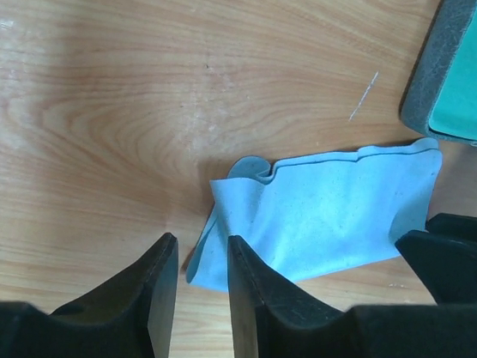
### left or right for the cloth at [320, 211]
right

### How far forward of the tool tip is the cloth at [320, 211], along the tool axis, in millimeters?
~26mm

